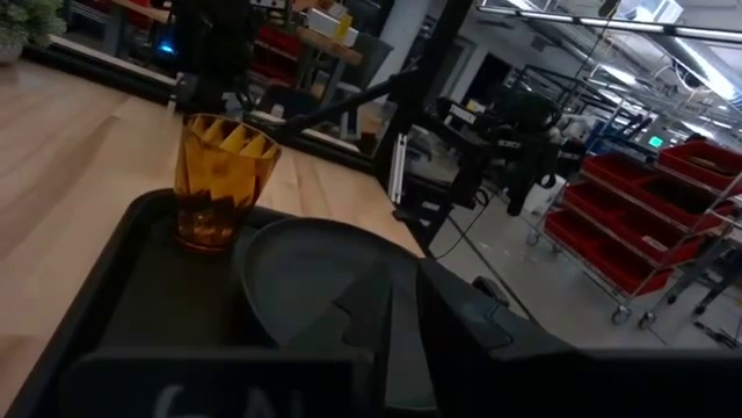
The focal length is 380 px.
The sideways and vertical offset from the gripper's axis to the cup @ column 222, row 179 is 146 mm to the left and 31 mm down.
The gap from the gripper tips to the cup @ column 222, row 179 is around 271 mm.
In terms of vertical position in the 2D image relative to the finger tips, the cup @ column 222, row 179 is further up.
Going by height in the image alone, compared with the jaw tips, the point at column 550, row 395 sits lower.
